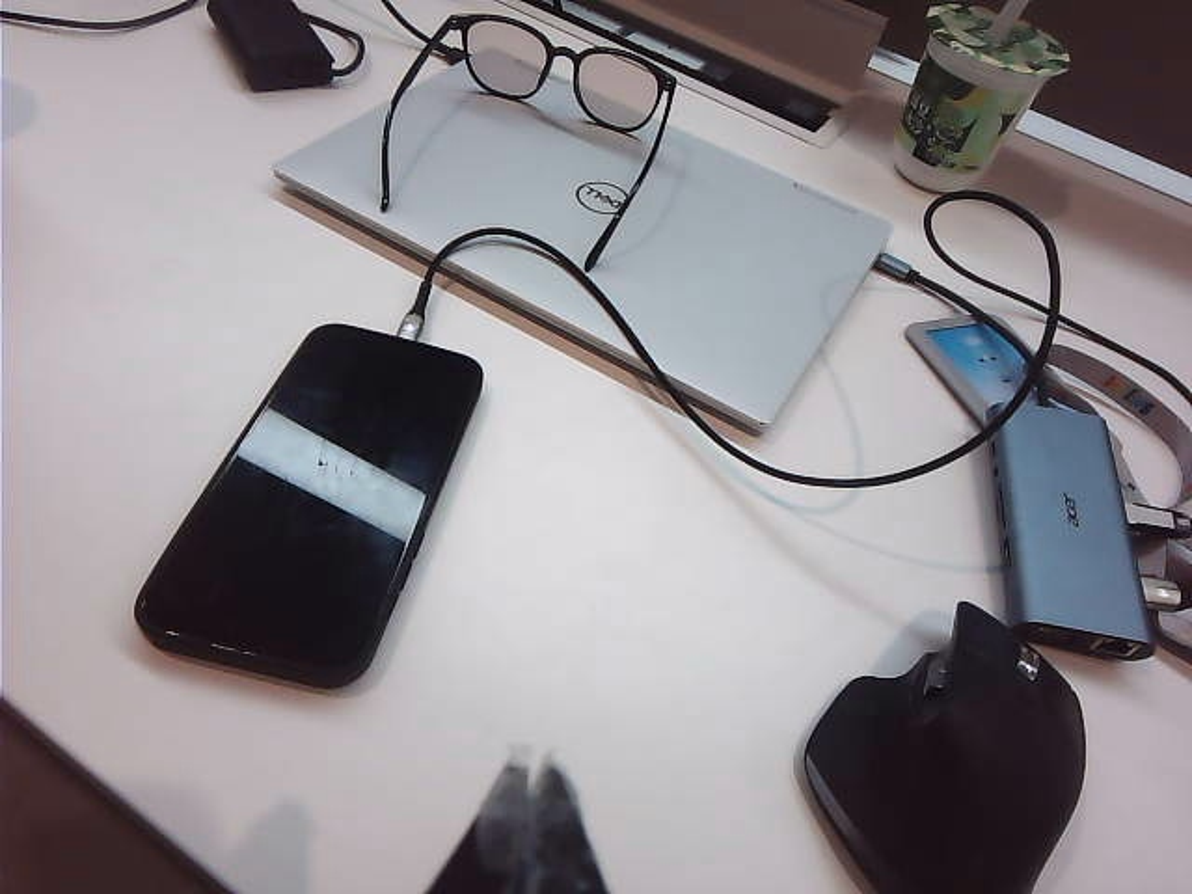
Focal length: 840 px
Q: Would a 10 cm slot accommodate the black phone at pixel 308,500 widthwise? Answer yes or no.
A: yes
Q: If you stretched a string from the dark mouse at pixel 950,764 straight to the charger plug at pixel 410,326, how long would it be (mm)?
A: 284 mm
